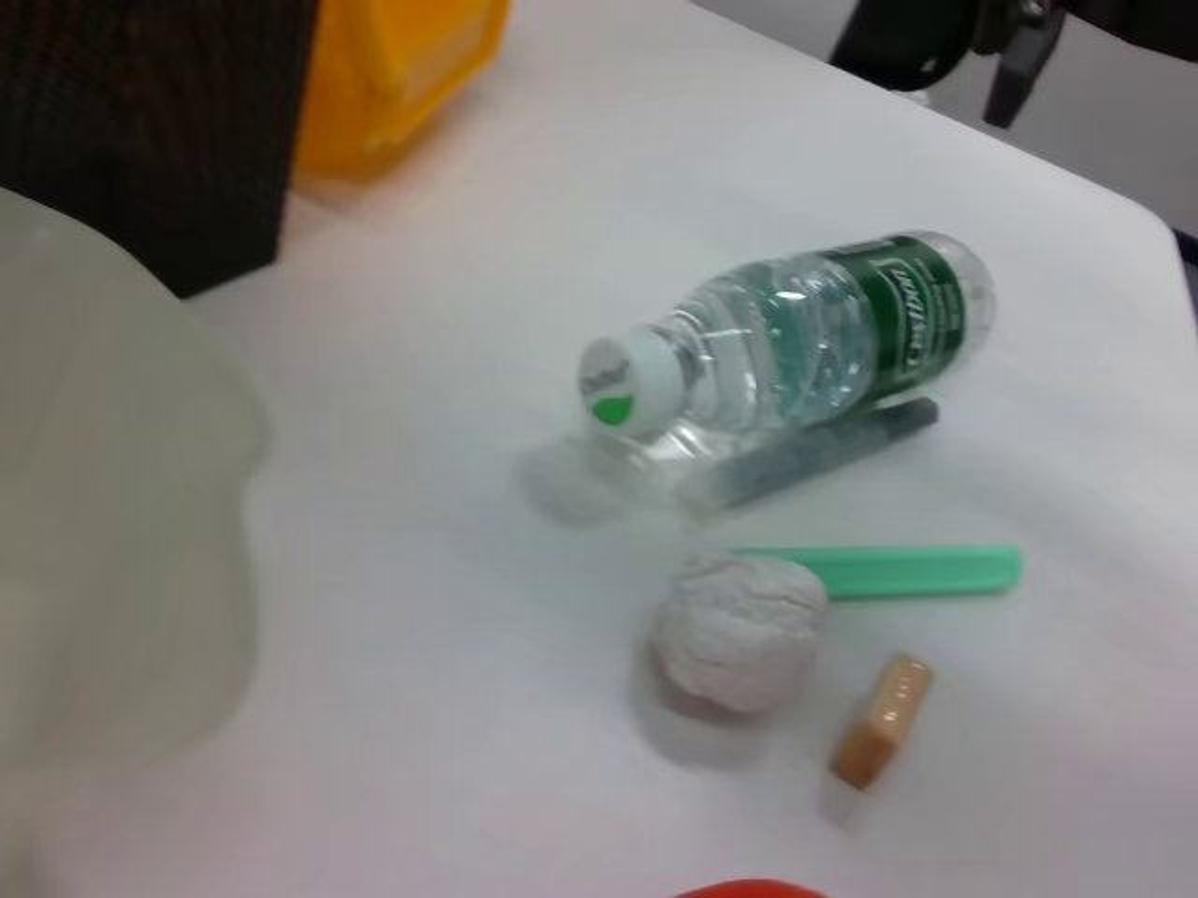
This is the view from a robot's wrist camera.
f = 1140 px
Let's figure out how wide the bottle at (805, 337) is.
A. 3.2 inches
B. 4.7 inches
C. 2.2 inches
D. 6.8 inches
C. 2.2 inches
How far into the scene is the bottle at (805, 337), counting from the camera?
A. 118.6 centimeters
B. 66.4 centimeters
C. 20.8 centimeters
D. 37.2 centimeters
D. 37.2 centimeters
